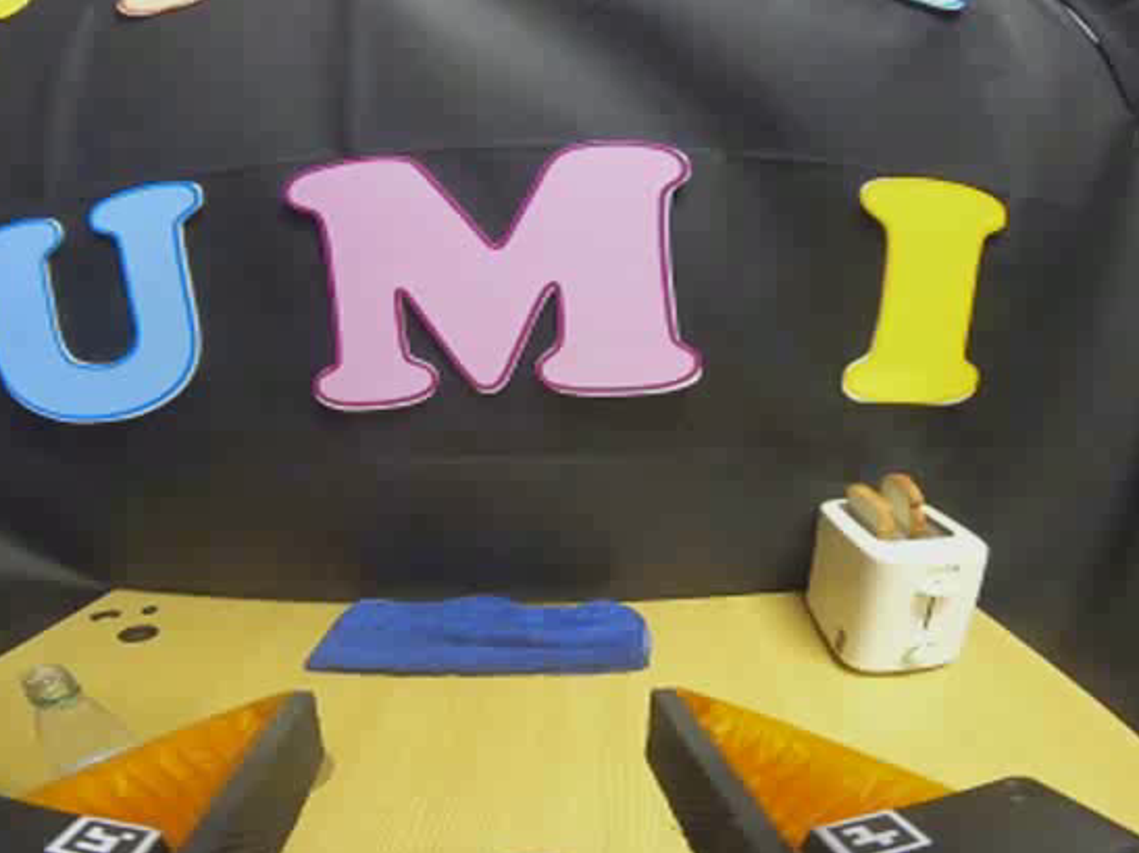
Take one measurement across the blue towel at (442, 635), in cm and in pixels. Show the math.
Actual size ≈ 37.3 cm
Edges: (325, 635), (648, 635)
Size in the image = 648 - 325 = 323 px
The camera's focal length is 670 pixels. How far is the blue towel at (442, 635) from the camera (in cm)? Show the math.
Depth = focal length · actual size / size in the image = 670 · 37.3 / 323 = 77.4 cm
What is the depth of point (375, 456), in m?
0.707
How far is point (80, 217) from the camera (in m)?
0.614
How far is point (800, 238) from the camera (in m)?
0.562
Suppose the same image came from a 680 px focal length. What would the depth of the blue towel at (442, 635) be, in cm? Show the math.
Depth = focal length · actual size / size in the image = 680 · 37.3 / 323 = 78.5 cm
